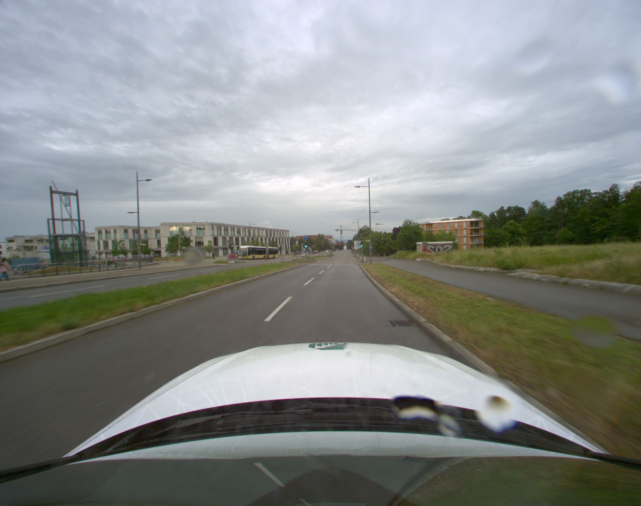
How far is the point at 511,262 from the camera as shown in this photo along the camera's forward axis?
12.8 m

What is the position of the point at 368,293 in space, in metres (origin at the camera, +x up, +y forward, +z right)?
(-1.50, 8.62, 1.55)

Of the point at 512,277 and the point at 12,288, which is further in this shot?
the point at 12,288

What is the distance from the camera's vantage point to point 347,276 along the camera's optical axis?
47.2 feet

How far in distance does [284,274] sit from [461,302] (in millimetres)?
12022

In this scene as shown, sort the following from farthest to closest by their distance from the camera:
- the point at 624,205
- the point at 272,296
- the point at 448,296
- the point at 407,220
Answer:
the point at 624,205 > the point at 407,220 > the point at 272,296 > the point at 448,296

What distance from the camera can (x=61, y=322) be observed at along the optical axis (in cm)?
484

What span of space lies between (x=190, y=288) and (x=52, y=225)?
41700 millimetres

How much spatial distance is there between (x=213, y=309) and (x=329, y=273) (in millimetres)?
10687

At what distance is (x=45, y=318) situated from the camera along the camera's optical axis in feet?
15.9

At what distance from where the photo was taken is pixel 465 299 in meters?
6.42

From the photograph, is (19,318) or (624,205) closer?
(19,318)

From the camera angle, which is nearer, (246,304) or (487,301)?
(487,301)

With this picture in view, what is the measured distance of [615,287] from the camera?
6.84 m

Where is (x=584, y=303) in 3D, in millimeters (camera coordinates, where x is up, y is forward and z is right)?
(-1181, 5523, 5973)

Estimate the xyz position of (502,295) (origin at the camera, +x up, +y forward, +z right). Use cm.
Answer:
(-122, 673, 499)

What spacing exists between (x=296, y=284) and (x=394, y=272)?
701cm

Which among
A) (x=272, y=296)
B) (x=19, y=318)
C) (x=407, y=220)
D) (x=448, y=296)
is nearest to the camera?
(x=19, y=318)

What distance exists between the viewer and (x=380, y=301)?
7.29m

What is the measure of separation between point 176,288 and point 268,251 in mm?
60241

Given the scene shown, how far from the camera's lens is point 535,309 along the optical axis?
17.1 feet

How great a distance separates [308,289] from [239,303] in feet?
9.74

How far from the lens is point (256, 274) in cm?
1483
